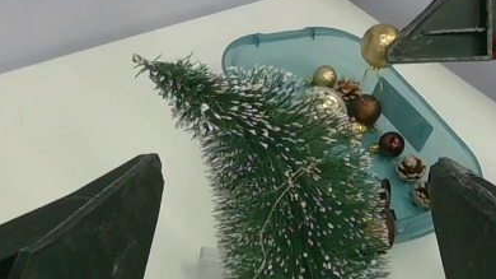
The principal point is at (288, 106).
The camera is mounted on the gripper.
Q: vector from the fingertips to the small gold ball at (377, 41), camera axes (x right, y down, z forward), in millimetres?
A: (70, -72, 254)
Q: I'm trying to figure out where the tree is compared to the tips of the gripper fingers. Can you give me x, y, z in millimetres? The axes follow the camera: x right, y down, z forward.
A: (2, 19, 79)
